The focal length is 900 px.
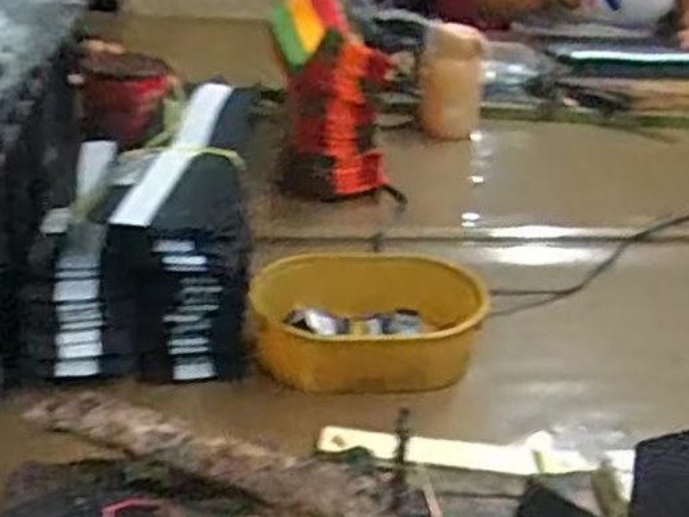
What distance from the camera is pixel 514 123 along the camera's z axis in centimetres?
128.8

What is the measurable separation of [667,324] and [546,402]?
20.0cm

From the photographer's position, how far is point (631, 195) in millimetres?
1262

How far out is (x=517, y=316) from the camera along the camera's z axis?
35.55 inches

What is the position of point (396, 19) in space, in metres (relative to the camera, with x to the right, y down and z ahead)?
(0.074, -0.338, 1.269)

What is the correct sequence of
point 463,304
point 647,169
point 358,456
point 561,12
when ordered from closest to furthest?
1. point 358,456
2. point 463,304
3. point 647,169
4. point 561,12

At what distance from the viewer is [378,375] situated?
728 millimetres

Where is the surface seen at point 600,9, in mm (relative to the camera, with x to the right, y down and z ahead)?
(476, -461, 1648)

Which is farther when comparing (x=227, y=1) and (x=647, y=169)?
(x=227, y=1)

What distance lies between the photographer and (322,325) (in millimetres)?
769

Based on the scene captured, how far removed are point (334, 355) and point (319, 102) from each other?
0.346 m

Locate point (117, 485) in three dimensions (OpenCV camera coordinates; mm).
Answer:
(-136, 136, 548)

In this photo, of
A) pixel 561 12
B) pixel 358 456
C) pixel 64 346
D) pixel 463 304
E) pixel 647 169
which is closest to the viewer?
pixel 358 456

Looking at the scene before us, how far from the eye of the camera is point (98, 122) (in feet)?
3.647

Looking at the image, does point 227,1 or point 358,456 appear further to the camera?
point 227,1

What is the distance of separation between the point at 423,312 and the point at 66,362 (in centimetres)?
29.1

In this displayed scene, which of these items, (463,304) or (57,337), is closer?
(57,337)

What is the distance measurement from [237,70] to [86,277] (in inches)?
43.82

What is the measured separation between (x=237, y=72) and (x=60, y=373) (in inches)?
45.53

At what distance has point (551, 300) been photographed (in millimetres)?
910

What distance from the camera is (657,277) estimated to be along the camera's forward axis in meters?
0.886

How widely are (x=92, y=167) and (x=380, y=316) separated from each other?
312 millimetres

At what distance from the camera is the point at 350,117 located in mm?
964
